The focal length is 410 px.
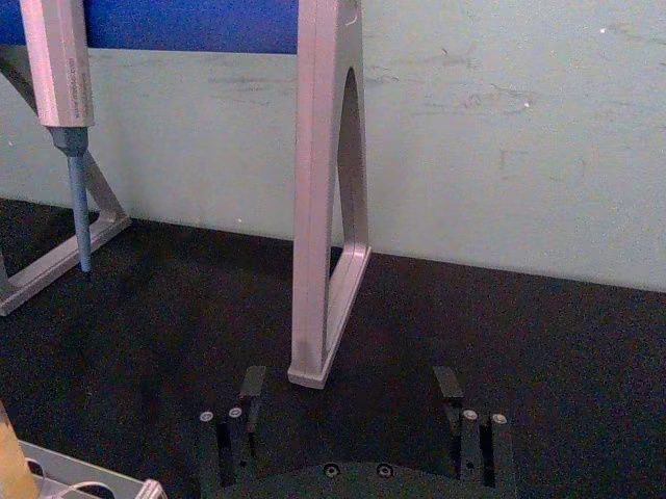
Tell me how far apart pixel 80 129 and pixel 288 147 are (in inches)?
7.27

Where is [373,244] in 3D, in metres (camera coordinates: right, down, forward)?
(0.043, -0.005, 0.417)

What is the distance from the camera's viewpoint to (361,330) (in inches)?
12.92

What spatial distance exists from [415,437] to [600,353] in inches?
6.38

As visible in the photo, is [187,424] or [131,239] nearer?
[187,424]

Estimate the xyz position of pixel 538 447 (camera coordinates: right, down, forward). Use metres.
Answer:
(0.126, 0.120, 0.246)

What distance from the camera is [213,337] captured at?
326mm

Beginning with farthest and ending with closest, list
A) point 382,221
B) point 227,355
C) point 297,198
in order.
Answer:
1. point 382,221
2. point 227,355
3. point 297,198

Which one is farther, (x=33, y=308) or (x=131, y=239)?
(x=131, y=239)

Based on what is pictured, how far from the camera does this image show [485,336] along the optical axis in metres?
0.320

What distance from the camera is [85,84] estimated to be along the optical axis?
0.245 m

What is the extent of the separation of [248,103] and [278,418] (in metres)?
0.275

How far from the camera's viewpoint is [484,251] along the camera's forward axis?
0.392 m

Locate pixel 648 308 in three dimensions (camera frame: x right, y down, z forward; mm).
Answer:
(270, 50, 344)

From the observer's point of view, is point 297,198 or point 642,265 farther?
point 642,265

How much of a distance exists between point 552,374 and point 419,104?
0.756 ft

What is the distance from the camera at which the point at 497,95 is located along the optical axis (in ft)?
1.047

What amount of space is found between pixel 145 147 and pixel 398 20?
0.287 m

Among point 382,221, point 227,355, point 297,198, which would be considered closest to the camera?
point 297,198

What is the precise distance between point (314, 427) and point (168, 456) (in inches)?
3.55

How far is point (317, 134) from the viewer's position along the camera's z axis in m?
0.222

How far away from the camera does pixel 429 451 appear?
0.246 m

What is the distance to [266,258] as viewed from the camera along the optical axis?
41.2 cm
